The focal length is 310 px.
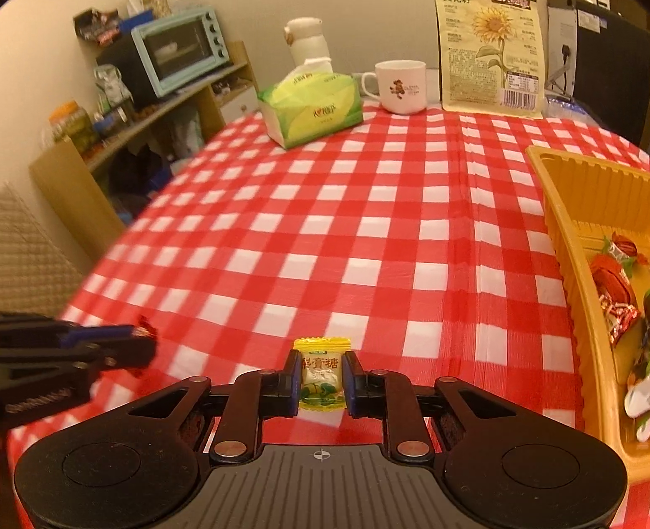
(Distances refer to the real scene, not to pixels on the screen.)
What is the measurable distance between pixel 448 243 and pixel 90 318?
38.9cm

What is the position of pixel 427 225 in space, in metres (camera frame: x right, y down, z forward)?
(0.094, -0.036, 0.276)

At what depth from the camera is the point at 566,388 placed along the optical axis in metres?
0.15

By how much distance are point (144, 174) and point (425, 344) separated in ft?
3.85

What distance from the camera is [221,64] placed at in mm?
1097

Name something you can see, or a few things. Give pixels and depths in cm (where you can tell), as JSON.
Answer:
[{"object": "orange tray", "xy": [555, 228]}, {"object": "red candy", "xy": [145, 325]}, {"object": "yellow-and-green wrapped candy", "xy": [322, 377], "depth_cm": 12.6}]

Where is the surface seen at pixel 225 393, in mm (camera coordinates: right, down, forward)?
(-29, 38, 83)

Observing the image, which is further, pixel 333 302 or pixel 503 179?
pixel 503 179

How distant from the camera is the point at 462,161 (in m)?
0.34

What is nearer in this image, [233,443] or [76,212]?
[233,443]

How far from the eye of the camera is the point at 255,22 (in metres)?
1.00

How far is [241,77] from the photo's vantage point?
46.72 inches

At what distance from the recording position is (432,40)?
88.9 centimetres

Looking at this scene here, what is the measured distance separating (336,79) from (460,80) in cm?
21.4

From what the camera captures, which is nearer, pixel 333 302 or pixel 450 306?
pixel 450 306

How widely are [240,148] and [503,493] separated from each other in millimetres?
541

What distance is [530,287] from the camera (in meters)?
0.21

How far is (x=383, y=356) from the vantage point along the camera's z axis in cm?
20.0
